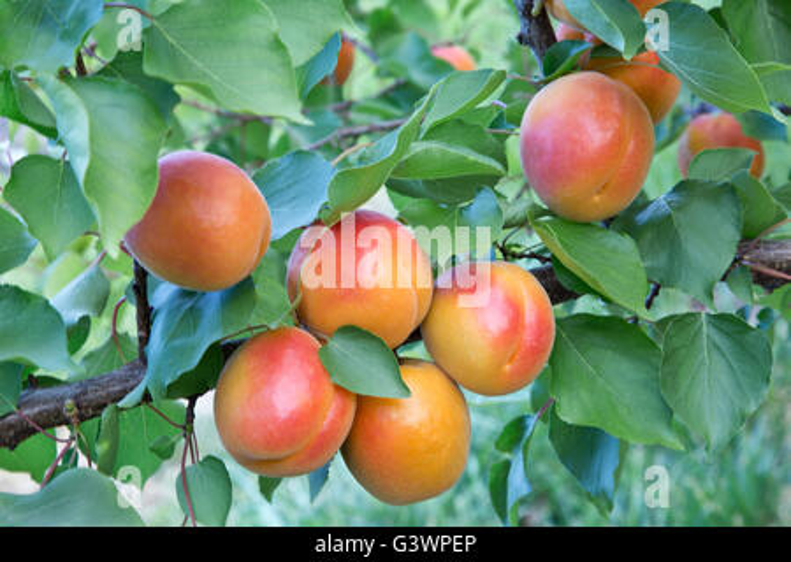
Operator: The apricot located at x=282, y=404 less wide than 10 cm?
(A) No (B) Yes
Robot: B
Operator: The red blushed apricot located at x=586, y=146 less wide than 10 cm?
(A) Yes (B) No
Robot: A
Operator: I'd like the distance from the camera to the green leaf located at x=109, y=148.
(A) 100.1 cm (B) 71.2 cm (C) 50.6 cm (D) 36.0 cm
Robot: D
Operator: I'm wondering how far the apricot located at x=282, y=404 is from the green leaf located at x=109, y=148.
(A) 10.7 cm (B) 2.9 cm (C) 6.9 cm (D) 4.5 cm
Robot: A
